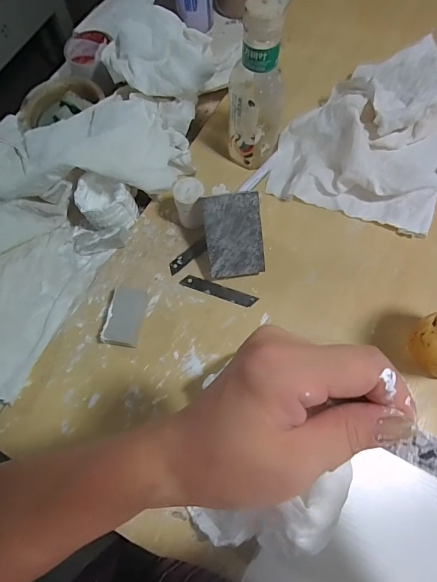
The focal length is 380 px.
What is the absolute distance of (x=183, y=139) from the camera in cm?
53.6

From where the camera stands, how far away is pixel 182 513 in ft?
1.28

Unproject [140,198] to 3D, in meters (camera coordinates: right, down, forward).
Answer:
(-0.112, -0.133, 0.540)

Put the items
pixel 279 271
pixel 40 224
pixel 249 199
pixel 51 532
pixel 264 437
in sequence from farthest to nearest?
pixel 40 224
pixel 279 271
pixel 249 199
pixel 51 532
pixel 264 437

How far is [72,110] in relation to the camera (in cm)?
58.9

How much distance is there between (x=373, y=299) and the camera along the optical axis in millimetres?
458

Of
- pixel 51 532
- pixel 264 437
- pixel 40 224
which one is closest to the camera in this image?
pixel 264 437

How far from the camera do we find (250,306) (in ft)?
1.54

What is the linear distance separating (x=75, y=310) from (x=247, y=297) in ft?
0.71

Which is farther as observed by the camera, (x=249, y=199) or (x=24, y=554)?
(x=249, y=199)

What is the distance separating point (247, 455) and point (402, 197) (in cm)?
46.7

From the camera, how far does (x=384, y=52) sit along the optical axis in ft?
2.08

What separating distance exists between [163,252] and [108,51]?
30.7cm

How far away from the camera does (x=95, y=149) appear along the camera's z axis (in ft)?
1.53

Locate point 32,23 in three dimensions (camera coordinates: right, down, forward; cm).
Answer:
(-69.8, -100.7, 141.3)

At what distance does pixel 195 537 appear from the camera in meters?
0.38

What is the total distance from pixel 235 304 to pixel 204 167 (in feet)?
0.72

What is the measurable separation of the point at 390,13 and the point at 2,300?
77.5cm

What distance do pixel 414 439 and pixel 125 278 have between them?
39.6 cm

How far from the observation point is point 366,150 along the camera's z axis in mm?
480

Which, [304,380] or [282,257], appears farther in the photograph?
[282,257]

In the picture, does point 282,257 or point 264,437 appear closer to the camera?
point 264,437

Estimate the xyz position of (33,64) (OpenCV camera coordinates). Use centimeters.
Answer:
(-73.8, -90.4, 149.8)
